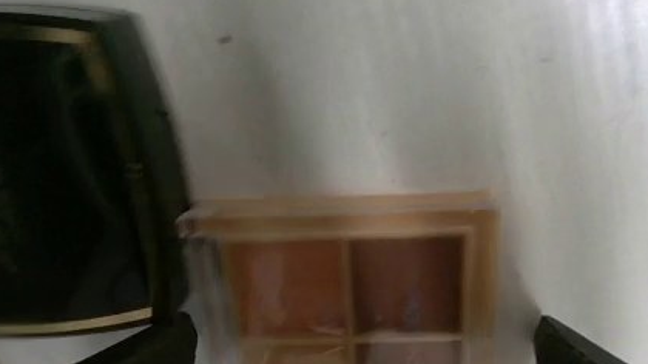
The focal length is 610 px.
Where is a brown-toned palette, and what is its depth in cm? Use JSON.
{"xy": [354, 303], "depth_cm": 14.0}
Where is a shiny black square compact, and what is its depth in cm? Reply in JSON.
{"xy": [39, 176], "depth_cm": 11.5}
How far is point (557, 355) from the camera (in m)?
0.13
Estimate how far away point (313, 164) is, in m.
0.13
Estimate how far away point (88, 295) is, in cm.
12.8
